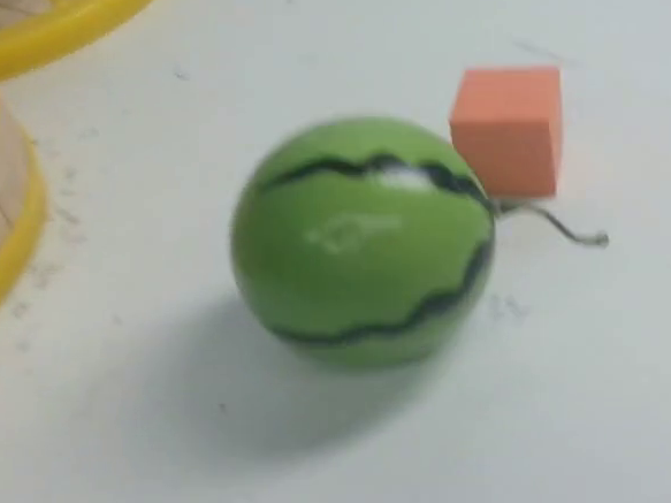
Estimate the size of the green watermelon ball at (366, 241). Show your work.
Actual size ≈ 7.1 cm
Endpoints: (248, 182), (478, 297)
Size in the image = sqrt((478 - 248)^2 + (297 - 182)^2) = 257 px
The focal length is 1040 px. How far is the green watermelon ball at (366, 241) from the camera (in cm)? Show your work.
Depth = focal length * actual size / size in the image = 1040 * 7.1 / 257 = 28.7 cm
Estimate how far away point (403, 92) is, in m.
0.43
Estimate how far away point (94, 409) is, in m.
0.32
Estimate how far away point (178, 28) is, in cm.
50.0
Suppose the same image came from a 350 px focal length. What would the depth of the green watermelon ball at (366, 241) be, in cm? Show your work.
Depth = focal length * actual size / size in the image = 350 * 7.1 / 257 = 9.7 cm
